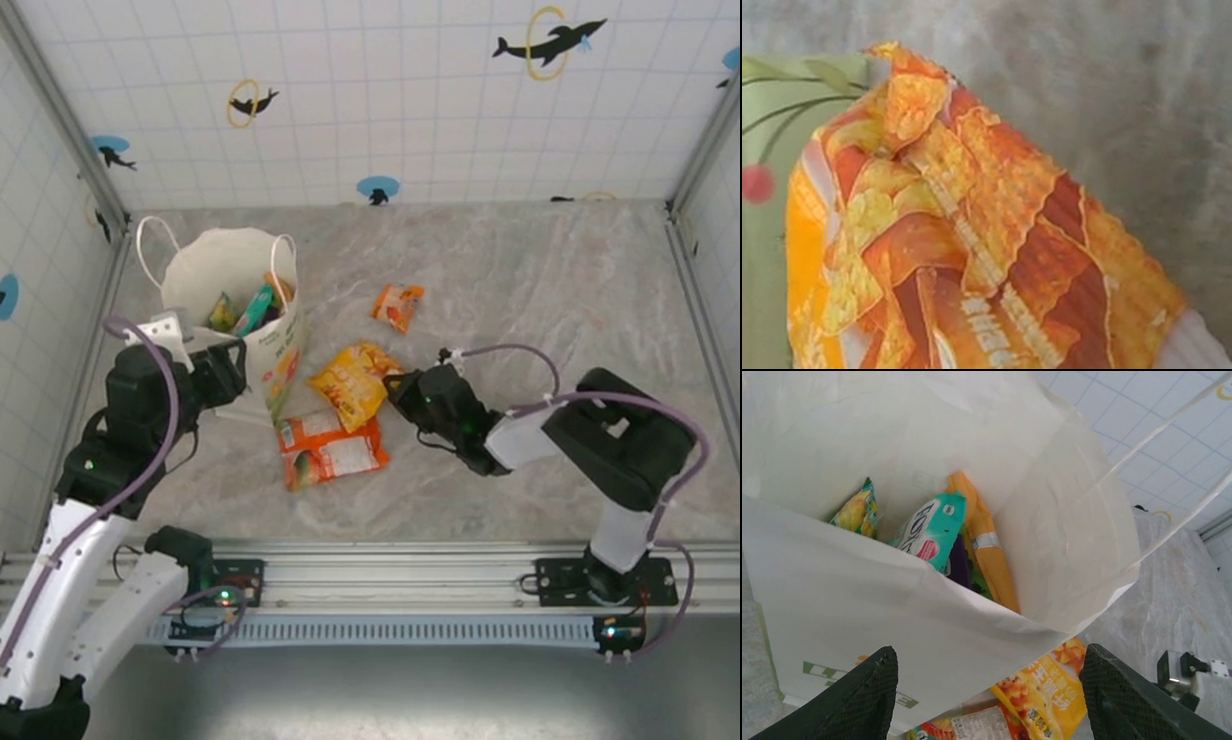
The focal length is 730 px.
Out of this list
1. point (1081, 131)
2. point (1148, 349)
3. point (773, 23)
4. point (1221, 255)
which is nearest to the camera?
point (1148, 349)

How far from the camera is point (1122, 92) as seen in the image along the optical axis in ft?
0.498

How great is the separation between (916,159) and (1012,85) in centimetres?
8.3

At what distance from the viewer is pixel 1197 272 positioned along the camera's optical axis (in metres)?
0.134

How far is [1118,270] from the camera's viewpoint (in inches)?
3.30

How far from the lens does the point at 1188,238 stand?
135 millimetres

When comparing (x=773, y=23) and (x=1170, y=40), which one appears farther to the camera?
(x=773, y=23)

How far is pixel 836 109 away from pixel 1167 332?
0.665ft

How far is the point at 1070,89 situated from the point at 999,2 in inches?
1.68

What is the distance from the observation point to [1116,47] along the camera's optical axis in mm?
154

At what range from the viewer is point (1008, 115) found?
0.626 feet

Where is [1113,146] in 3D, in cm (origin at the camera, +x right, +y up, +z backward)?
(2.7, 0.8, -15.5)

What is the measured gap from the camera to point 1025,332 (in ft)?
0.268

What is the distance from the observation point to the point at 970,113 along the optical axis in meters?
0.108

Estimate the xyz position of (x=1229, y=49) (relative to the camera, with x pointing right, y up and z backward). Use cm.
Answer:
(4.2, 2.4, -12.7)

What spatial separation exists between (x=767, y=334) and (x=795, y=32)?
0.629ft

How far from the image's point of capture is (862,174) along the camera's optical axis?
0.388 feet

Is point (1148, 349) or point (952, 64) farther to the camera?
point (952, 64)

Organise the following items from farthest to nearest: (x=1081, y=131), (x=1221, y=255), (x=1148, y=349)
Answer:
(x=1081, y=131)
(x=1221, y=255)
(x=1148, y=349)

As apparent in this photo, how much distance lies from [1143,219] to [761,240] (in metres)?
0.138

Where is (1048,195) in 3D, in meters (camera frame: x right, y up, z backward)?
(0.008, -0.001, -0.092)

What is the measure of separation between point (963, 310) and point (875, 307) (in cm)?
3.1
